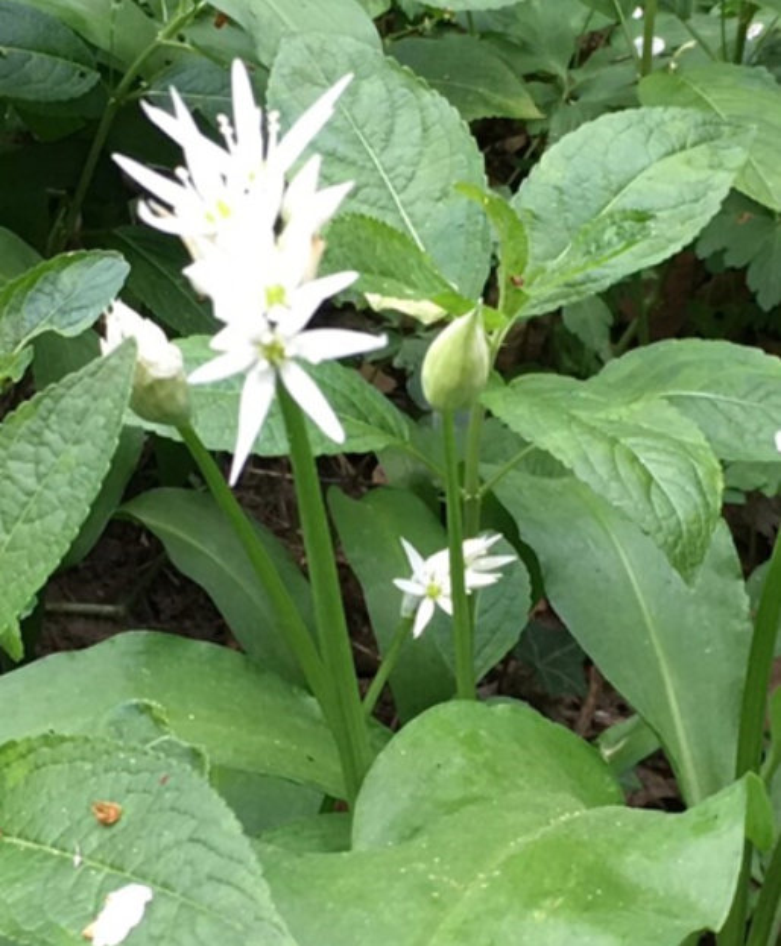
For the green stem at (x=327, y=600), the width is 0.4 centimeters.
For the green bud sheath at (x=456, y=363), the width is 1.1 centimeters.
A grasp on the broad green leaf at (x=645, y=621) requires a jaw opening of about 4.0 centimeters.
Measured end to end, the flower umbel at (x=256, y=249) is approximately 5.7 centimeters.
Measured along its longest side, the green bud sheath at (x=456, y=363) is about 1.7 centimeters.
